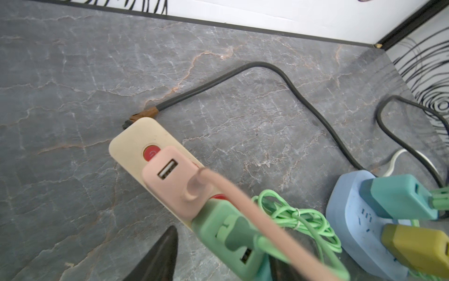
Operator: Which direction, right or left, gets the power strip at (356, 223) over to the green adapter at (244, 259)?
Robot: left
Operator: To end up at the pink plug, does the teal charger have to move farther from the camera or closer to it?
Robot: closer
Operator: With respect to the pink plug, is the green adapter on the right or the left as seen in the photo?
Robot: right
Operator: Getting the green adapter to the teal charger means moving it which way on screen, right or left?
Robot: right
